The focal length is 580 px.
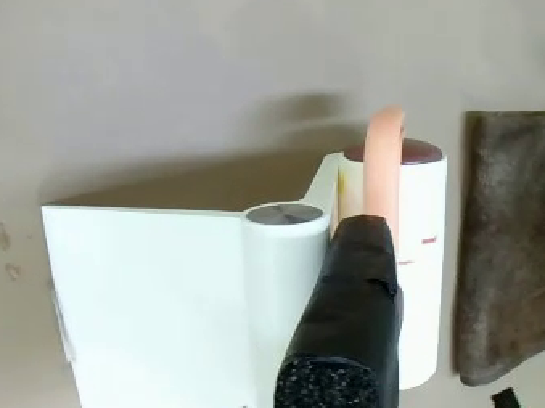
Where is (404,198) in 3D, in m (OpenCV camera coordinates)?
(0.049, -0.002, 0.215)

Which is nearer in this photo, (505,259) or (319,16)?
(319,16)

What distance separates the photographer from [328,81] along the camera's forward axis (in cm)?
25.7

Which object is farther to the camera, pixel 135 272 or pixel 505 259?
pixel 505 259

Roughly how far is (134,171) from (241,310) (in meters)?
0.08

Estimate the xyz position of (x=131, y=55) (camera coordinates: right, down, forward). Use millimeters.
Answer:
(-54, -57, 215)

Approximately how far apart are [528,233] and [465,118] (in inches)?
3.40

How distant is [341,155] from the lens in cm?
24.7

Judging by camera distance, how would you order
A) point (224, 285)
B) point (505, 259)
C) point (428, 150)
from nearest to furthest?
point (224, 285), point (428, 150), point (505, 259)

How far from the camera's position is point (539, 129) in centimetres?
31.3

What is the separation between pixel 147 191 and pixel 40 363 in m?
0.08

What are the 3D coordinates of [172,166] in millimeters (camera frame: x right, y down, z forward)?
(-40, -15, 232)

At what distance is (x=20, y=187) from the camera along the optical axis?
0.673 ft

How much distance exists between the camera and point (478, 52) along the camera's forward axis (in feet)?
0.97

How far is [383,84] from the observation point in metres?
0.27

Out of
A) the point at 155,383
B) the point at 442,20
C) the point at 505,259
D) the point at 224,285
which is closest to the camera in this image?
the point at 224,285

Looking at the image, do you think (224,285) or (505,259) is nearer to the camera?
(224,285)

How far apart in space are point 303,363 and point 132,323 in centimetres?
12.3

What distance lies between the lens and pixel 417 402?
1.078 feet

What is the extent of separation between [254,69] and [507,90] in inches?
6.21

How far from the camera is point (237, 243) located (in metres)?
0.18

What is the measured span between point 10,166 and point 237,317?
0.10 m

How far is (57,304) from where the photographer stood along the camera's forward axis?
0.22 m
